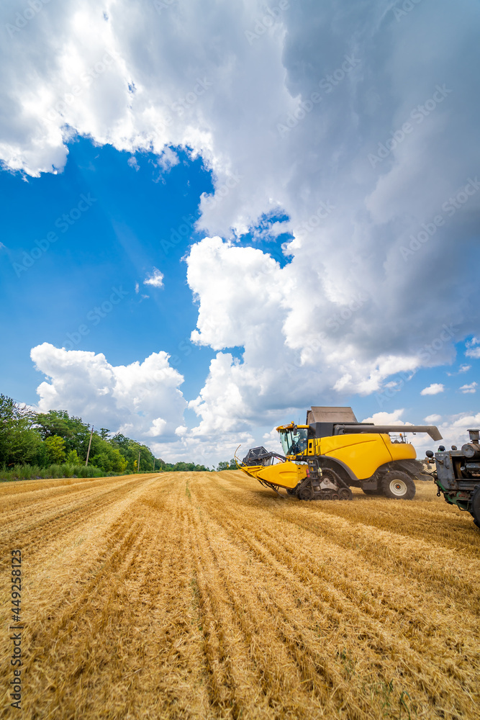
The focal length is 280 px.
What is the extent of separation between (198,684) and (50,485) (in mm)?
18010

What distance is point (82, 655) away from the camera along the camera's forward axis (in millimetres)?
2242

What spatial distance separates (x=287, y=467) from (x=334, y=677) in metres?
7.71

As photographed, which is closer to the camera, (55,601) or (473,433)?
(55,601)

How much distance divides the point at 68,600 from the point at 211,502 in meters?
7.26

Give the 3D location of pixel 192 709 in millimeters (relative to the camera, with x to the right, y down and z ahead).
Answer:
(-317, 2329, 1833)

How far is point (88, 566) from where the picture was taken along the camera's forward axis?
3834 mm

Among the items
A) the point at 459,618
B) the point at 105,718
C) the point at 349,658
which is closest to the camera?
the point at 105,718

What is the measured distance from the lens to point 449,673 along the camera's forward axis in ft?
7.01

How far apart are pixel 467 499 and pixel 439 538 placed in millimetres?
1483

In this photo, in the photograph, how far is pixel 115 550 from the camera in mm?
4598

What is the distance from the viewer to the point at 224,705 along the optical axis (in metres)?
1.86

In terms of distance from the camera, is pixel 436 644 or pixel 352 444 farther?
pixel 352 444

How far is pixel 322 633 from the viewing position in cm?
258

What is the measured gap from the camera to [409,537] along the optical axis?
17.2 feet

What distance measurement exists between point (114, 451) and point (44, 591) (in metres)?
55.9

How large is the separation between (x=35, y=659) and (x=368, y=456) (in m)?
10.4

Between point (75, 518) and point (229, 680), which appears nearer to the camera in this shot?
point (229, 680)

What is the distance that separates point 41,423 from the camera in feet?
139

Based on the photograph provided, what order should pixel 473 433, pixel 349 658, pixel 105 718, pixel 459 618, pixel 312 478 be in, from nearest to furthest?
pixel 105 718 → pixel 349 658 → pixel 459 618 → pixel 473 433 → pixel 312 478

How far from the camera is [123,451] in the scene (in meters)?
71.3

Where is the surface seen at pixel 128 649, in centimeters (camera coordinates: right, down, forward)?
(-96, 248, 236)

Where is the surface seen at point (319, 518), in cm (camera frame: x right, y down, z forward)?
(198, 394, 682)
